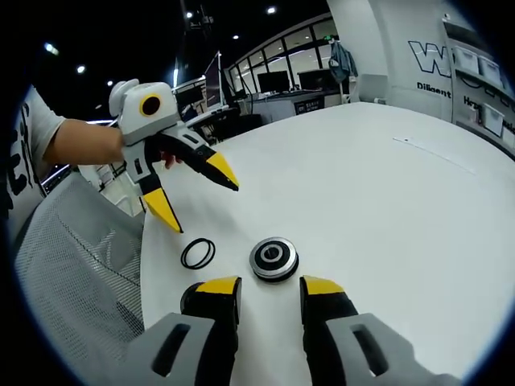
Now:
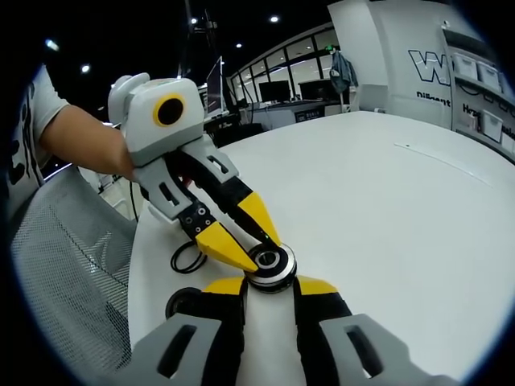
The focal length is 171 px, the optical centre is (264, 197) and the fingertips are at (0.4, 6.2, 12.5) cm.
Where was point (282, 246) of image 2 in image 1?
[284, 241]
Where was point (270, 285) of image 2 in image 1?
[274, 277]
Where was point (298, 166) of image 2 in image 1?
[297, 162]
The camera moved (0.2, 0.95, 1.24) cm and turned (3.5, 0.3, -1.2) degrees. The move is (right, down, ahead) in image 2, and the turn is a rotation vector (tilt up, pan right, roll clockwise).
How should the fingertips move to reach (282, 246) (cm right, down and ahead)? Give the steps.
Same point in image 1: (284, 241)
Lens distortion: small
With the camera's turn undone = (284, 241) rotated by (-3.5, -0.3, 1.2) degrees = (282, 253)
Shift in y = 253 - 246 = 7 px, too small to triangulate
Depth by eye ≈ 13.2 cm
Right of the camera = (x - centre x) * depth / focal length = (282 - 264) * 13.2 / 171 = 1.4 cm
Down from the camera = (y - centre y) * depth / focal length = (246 - 197) * 13.2 / 171 = 3.8 cm
Offset = (right, down, depth) - fingertips = (1.4, 3.8, 13.2) - (0.4, 6.2, 12.5) = (1.0, -2.4, 0.7) cm
Between the fingers? no
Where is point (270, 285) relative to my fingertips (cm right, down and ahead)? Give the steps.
Same point in image 1: (274, 277)
Lens distortion: small
With the camera's turn undone = (274, 277) rotated by (-3.5, -0.3, 1.2) degrees = (272, 290)
Shift in y = 290 - 285 = 5 px, too small to triangulate
Depth by eye ≈ 11.2 cm
Right of the camera ≈ 0.4 cm
Down from the camera ≈ 6.4 cm
Offset = (right, down, depth) - fingertips = (0.4, 6.4, 11.2) - (0.4, 6.2, 12.5) = (0.0, 0.2, -1.3) cm
Between the fingers? yes
